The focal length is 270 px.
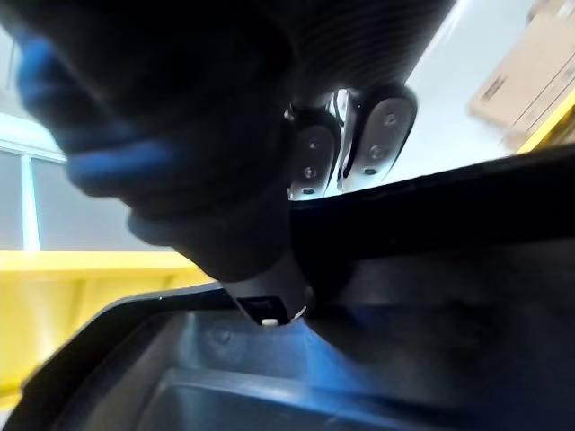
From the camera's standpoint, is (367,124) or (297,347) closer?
(367,124)

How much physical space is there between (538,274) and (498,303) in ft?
0.070

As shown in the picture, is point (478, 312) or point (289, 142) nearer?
point (289, 142)

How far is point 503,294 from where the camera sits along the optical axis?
4.43 inches

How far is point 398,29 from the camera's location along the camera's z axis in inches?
2.45

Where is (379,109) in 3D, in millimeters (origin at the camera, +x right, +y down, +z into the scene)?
(30, -36, 83)

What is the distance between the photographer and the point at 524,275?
11.4cm

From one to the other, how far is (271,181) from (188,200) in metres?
0.021

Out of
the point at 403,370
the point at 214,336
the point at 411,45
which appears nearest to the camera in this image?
the point at 411,45

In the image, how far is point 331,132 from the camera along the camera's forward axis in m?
0.090

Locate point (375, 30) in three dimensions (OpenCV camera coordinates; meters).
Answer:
(0.021, -0.044, 0.061)

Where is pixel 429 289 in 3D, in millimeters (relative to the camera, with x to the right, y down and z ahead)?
(68, 29, 124)

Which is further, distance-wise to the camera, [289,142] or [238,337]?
[238,337]

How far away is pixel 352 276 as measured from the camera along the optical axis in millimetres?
142

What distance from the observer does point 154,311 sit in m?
0.193

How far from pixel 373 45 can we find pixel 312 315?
115mm

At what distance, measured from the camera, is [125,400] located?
7.14 inches

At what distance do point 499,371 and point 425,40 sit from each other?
0.381ft

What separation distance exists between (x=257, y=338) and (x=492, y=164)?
13.0 centimetres

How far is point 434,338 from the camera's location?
11.2cm

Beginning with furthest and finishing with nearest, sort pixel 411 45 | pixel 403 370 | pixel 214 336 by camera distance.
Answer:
1. pixel 214 336
2. pixel 403 370
3. pixel 411 45

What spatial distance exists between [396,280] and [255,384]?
0.287ft

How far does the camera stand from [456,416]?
0.329 ft
